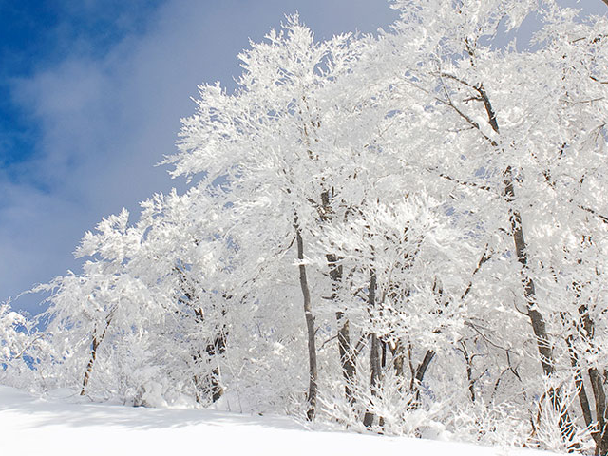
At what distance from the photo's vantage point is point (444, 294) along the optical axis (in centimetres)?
932

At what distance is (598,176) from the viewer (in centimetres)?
870

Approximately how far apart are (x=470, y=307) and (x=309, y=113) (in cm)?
524

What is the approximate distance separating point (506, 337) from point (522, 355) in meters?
0.61

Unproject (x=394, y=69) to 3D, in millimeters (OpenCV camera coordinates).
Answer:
(1723, -3036, 9720)

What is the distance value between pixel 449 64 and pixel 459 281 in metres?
4.13

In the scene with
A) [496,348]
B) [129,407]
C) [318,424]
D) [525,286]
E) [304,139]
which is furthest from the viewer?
[496,348]

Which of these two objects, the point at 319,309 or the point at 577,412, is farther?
the point at 577,412

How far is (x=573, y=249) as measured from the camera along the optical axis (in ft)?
31.2

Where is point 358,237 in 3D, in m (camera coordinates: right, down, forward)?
(0.91, 0.15, 8.51)

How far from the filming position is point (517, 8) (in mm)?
8507

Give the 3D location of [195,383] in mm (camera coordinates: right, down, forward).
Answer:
(-3549, 5050, 15981)

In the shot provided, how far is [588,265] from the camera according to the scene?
9143 millimetres

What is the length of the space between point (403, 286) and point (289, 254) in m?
3.54

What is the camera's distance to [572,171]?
8902 millimetres

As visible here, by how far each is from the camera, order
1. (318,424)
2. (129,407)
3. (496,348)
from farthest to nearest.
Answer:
(496,348) > (129,407) > (318,424)

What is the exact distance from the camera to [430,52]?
968cm

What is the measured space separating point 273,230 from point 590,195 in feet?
19.0

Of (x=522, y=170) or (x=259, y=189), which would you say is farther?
(x=259, y=189)

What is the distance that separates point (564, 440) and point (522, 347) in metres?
6.64

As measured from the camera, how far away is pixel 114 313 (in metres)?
15.1

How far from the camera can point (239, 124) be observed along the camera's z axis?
1119 centimetres

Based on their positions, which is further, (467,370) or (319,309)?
(467,370)
